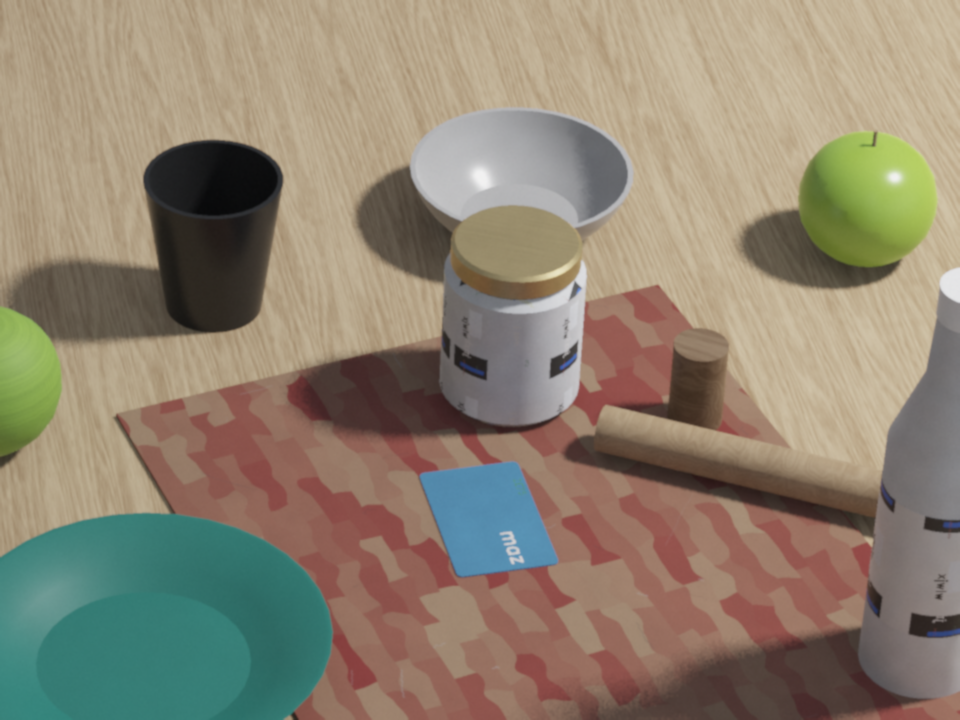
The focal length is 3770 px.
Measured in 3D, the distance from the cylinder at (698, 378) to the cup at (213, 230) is 0.3 m.
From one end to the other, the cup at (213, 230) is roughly 0.1 m.
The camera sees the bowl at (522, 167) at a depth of 2.2 m.
